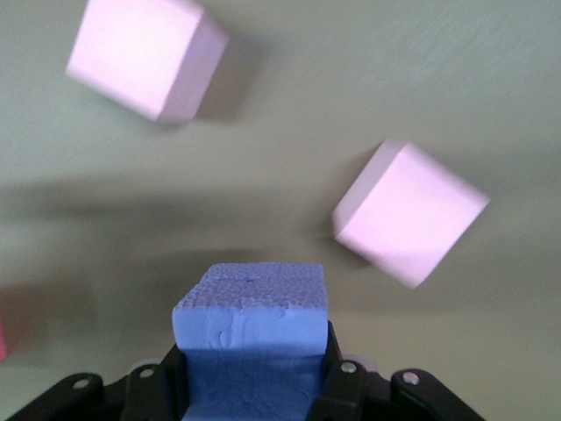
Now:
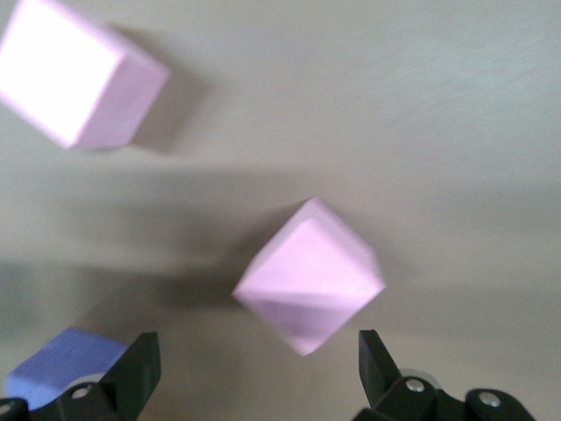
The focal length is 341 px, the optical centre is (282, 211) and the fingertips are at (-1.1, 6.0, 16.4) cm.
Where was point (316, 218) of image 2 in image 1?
[406, 149]
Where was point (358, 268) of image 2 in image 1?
[458, 189]
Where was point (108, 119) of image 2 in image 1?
[184, 87]
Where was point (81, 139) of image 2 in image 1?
[166, 107]
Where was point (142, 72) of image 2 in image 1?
[211, 35]
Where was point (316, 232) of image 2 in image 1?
[413, 160]
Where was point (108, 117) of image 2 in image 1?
[184, 85]
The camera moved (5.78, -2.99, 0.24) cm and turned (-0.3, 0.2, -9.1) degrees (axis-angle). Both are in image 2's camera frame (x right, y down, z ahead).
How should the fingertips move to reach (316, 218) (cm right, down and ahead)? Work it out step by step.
Same point in image 1: (406, 149)
Lens distortion: small
Without the rotation = (406, 149) rotated by (0.3, -0.2, 9.1) degrees = (413, 168)
Shift in x = 413 - 316 = 97 px
Pixels from centre = 413 - 282 = 131 px
Depth = (focal length * move right - pixels from centre * move ahead) / shift = (341 * 5.78 - 131 * 0.24) / 97 = (1970.98 - 31.44) / 97 = 1939.54 / 97 = 20.0 cm
Right of the camera = (x - centre x) * depth / focal length = (316 - 282) * 20.0 / 341 = 2.0 cm
Down from the camera = (y - centre y) * depth / focal length = (218 - 211) * 20.0 / 341 = 0.4 cm
From the fingertips = (right, down, depth) - fingertips = (2.0, 0.4, 20.0) - (-1.1, 6.0, 16.4) = (3.1, -5.6, 3.6) cm
Between the fingers? no
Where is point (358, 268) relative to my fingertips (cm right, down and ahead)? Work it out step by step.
Same point in image 1: (458, 189)
Lens distortion: small
Without the rotation = (458, 189) rotated by (0.3, -0.2, 9.1) degrees = (458, 215)
Shift in x = 458 - 358 = 100 px
Pixels from centre = 458 - 282 = 176 px
Depth = (focal length * move right - pixels from centre * move ahead) / shift = (341 * 5.78 - 176 * 0.24) / 100 = (1970.98 - 42.24) / 100 = 1928.74 / 100 = 19.3 cm
Right of the camera = (x - centre x) * depth / focal length = (358 - 282) * 19.3 / 341 = 4.3 cm
Down from the camera = (y - centre y) * depth / focal length = (268 - 211) * 19.3 / 341 = 3.2 cm
From the fingertips = (right, down, depth) - fingertips = (4.3, 3.2, 19.3) - (-1.1, 6.0, 16.4) = (5.4, -2.8, 2.9) cm
Between the fingers? no
